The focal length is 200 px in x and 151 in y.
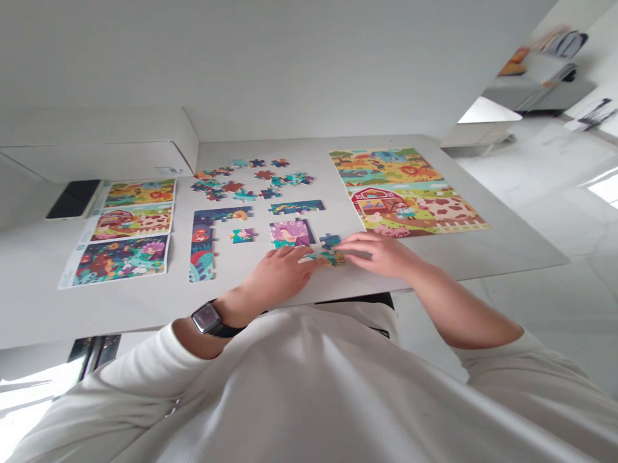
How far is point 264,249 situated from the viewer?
1.424 feet

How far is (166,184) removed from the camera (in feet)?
1.765

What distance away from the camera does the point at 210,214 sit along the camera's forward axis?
48.6cm

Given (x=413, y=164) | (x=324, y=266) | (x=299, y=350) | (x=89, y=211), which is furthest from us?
(x=413, y=164)

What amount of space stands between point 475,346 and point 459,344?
0.064 feet

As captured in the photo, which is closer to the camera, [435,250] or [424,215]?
[435,250]

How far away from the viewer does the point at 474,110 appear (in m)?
1.679

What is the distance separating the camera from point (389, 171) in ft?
2.105

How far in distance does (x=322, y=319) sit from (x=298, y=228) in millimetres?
260

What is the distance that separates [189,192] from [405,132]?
0.823 meters

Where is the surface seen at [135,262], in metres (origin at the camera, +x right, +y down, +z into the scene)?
(-0.348, 0.082, 0.392)

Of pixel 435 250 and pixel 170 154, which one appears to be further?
pixel 170 154

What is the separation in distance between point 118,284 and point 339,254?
1.434ft

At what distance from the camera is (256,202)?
52.1 cm

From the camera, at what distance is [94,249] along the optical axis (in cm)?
40.9

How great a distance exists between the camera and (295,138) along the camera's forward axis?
756mm

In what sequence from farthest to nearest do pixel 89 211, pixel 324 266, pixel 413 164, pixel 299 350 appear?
pixel 413 164, pixel 89 211, pixel 324 266, pixel 299 350

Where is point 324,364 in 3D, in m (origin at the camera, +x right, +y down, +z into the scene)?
(0.021, 0.239, 0.263)

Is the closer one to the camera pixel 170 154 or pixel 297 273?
pixel 297 273

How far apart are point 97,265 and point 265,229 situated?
34.5 centimetres

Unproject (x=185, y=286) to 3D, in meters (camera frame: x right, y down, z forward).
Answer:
(-0.231, 0.138, 0.367)

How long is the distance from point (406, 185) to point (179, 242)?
62.6 cm

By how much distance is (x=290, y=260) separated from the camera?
334 millimetres
